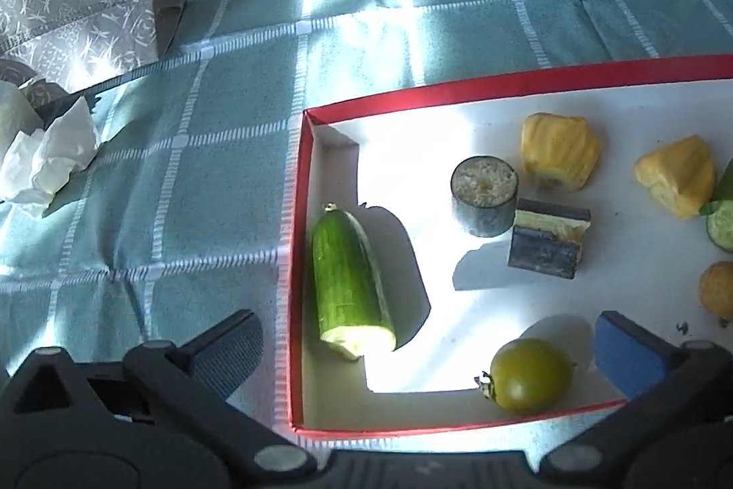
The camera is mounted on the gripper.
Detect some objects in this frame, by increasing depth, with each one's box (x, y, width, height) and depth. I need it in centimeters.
green tomato: [476, 338, 97, 76], 19.2 cm
green cucumber piece: [311, 205, 85, 155], 21.2 cm
yellow fruit piece: [633, 135, 84, 84], 24.4 cm
yellow fruit piece: [521, 112, 80, 80], 26.3 cm

